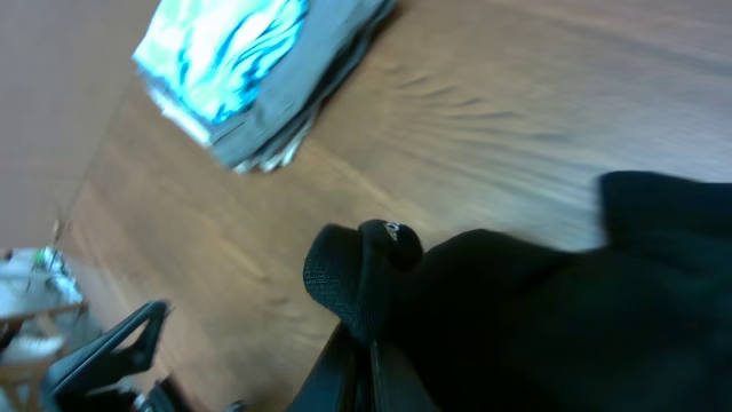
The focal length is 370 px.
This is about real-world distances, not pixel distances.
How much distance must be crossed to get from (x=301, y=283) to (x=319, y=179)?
119 millimetres

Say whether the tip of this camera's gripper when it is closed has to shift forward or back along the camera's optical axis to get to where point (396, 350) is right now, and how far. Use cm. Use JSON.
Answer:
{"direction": "back", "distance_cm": 2.1}

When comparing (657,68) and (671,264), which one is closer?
(671,264)

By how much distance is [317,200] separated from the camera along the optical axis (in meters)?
0.420

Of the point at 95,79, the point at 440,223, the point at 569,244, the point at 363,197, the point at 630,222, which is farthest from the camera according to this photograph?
the point at 95,79

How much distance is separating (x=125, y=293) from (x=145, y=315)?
0.382 m

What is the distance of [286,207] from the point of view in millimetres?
440

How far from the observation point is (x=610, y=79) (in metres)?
0.299

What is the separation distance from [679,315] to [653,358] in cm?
3.3

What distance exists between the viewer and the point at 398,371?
6.5 cm

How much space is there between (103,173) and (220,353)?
417 millimetres

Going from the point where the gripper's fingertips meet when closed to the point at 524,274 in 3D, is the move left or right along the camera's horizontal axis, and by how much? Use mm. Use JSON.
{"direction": "right", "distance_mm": 128}

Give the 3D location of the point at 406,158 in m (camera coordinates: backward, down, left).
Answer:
(-0.375, -0.046, -0.044)

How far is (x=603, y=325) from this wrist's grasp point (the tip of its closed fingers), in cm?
23.8

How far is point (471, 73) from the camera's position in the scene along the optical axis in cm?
35.5

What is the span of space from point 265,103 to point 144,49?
0.185 meters

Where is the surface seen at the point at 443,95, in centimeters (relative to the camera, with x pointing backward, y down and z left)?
(-36.6, -10.8, -8.0)

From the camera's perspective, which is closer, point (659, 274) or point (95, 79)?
point (659, 274)

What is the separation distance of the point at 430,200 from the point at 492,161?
0.217 feet

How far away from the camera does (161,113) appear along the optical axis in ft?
1.936

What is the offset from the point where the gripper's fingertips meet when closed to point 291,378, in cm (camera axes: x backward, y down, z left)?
(-30.7, 15.4, 7.8)

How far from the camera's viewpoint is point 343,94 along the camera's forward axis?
0.424 m

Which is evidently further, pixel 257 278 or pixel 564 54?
pixel 257 278

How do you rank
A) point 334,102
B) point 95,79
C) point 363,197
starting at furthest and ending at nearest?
point 95,79
point 334,102
point 363,197

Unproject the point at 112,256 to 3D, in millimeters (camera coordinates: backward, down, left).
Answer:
(-597, 85, 406)

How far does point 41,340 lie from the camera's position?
5.558 feet

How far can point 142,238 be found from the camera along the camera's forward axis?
566mm
